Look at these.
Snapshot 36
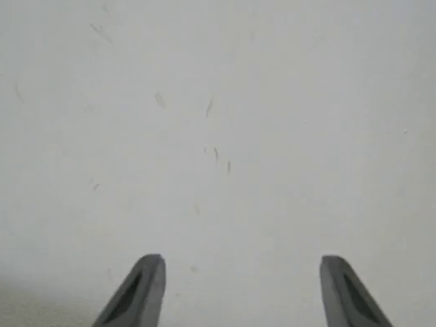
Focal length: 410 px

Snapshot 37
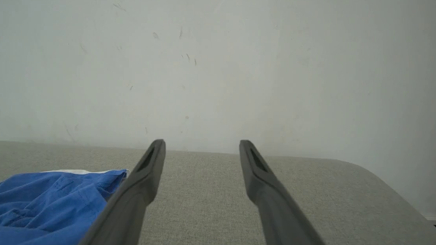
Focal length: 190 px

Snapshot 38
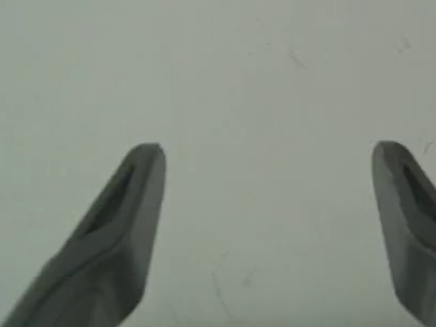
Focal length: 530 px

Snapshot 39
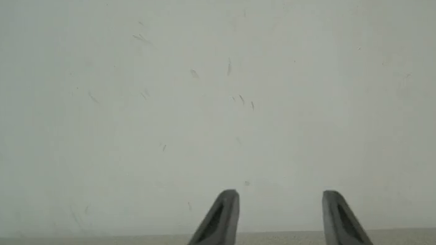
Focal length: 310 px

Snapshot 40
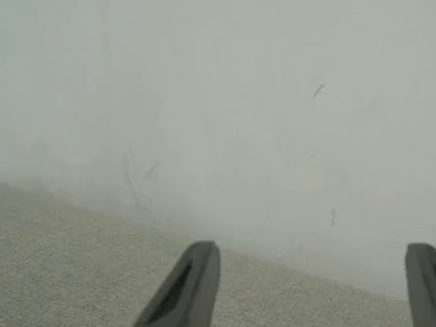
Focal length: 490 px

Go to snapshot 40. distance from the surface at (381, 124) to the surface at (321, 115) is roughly 5.9 centimeters
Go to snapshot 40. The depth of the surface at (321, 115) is 45.2 centimeters.
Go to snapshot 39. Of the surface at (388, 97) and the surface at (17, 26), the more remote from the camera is the surface at (17, 26).
